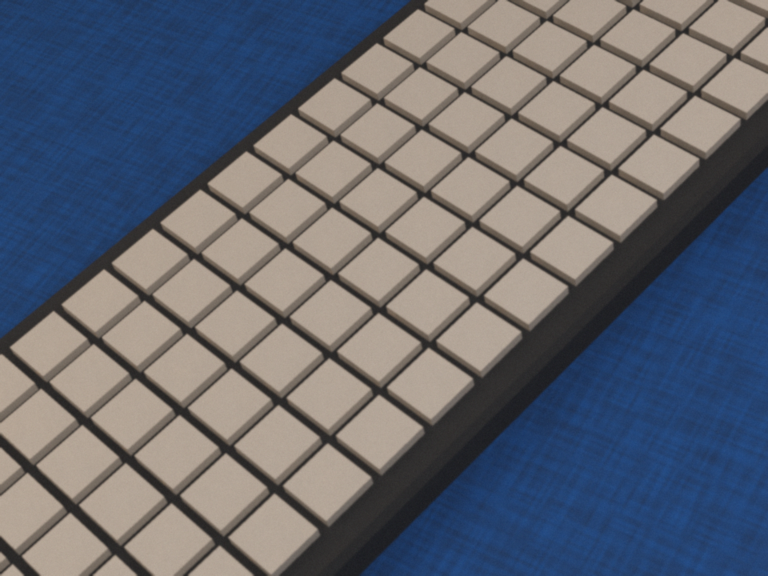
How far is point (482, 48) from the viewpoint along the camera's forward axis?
0.470m

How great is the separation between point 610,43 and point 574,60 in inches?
0.47

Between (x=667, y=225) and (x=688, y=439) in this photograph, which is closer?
(x=688, y=439)

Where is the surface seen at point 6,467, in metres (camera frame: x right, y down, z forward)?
(-0.100, 0.048, 0.402)

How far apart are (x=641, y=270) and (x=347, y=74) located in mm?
119

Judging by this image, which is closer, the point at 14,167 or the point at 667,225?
the point at 667,225

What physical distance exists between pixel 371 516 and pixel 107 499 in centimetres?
6.9

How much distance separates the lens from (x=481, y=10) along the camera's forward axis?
0.483 meters

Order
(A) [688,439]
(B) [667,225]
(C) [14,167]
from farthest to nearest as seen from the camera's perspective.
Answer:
1. (C) [14,167]
2. (B) [667,225]
3. (A) [688,439]

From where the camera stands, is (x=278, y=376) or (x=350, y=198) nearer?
(x=278, y=376)

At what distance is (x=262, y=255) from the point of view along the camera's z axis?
433mm

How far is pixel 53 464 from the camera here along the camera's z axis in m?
0.400

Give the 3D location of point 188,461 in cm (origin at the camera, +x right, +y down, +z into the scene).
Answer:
(-5.1, 4.5, 39.3)

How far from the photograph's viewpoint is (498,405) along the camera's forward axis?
0.393m

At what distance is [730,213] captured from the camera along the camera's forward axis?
435 millimetres

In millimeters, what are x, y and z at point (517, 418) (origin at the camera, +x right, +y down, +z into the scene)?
(36, 35, 405)

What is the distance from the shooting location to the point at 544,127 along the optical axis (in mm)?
445

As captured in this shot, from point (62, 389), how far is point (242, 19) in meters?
0.167

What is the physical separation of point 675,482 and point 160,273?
15.6cm

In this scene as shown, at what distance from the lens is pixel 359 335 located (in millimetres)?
409

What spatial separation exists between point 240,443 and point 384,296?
5.8cm

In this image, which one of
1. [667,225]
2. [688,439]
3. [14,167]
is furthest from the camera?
[14,167]

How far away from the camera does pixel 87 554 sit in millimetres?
381
